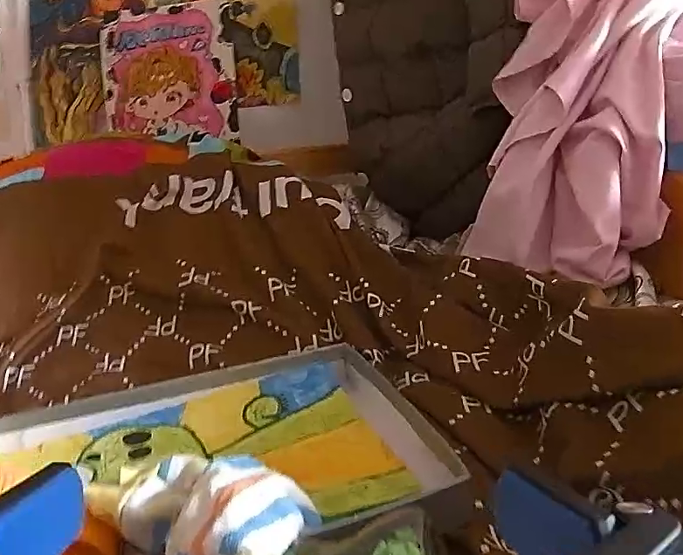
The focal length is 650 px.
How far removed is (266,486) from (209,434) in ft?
0.693

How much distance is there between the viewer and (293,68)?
1.222m

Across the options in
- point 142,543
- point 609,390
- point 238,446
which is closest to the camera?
point 142,543

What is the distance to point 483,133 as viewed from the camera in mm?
765

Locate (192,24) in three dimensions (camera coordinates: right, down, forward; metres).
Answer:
(-0.279, -0.491, 1.161)

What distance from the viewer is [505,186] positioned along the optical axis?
586 mm

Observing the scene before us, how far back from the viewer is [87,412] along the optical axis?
531mm

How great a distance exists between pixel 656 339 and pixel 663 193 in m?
0.227

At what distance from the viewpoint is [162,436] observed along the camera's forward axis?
0.513 metres

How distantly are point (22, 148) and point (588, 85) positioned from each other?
104.5 centimetres

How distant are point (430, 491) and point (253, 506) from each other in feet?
0.325

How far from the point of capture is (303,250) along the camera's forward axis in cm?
70.8

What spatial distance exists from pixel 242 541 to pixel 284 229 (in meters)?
0.491

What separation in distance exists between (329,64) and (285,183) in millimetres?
548

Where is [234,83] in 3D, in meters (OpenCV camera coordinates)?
(-0.201, -0.376, 1.201)

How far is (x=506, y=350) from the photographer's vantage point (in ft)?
1.700

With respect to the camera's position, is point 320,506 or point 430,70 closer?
point 320,506

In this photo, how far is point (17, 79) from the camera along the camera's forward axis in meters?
1.118

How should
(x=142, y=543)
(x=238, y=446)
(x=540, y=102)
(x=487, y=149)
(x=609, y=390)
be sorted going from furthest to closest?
(x=487, y=149) > (x=540, y=102) > (x=238, y=446) > (x=609, y=390) > (x=142, y=543)

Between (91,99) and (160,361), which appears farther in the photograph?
(91,99)

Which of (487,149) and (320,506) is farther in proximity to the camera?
(487,149)

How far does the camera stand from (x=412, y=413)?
444 millimetres

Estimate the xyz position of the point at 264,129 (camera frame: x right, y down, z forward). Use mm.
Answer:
(-147, -289, 1233)
